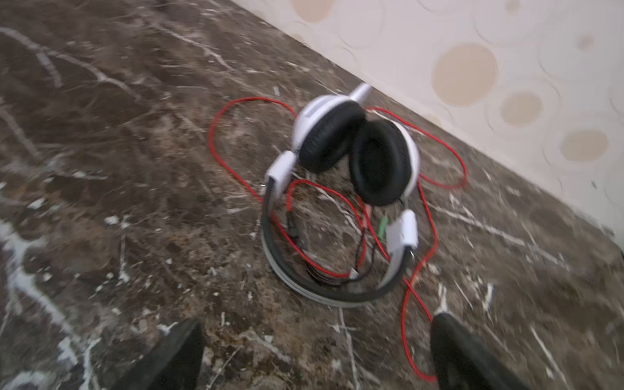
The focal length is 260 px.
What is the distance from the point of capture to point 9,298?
203 millimetres

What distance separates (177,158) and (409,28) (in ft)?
1.454

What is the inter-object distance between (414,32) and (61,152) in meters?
0.540

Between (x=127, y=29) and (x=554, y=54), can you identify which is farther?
(x=127, y=29)

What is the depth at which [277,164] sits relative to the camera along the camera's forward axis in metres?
0.271

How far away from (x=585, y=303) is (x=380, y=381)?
0.329 metres

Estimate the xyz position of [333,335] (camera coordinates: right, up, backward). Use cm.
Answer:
(2.0, -11.9, -24.8)

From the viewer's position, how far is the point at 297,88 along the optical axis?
46.1cm

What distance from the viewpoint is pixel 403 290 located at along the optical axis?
0.293 m

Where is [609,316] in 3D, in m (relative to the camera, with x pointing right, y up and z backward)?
(0.396, -0.151, -0.352)

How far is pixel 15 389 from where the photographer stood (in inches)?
7.06

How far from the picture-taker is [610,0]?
0.327 meters

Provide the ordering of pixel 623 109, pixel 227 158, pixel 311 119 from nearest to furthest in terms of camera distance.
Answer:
1. pixel 311 119
2. pixel 227 158
3. pixel 623 109

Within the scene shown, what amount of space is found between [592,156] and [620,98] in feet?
0.308

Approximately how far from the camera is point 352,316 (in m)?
0.262

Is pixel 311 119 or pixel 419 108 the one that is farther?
pixel 419 108

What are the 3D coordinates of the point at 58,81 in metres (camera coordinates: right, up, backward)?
(-0.316, 0.134, -0.328)

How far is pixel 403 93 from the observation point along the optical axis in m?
0.531

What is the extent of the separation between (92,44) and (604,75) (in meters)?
0.757

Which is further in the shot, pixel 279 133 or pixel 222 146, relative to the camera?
pixel 279 133

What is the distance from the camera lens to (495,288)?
0.328 metres

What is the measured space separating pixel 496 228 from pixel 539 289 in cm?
8.5

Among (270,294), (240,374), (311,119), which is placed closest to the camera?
(240,374)
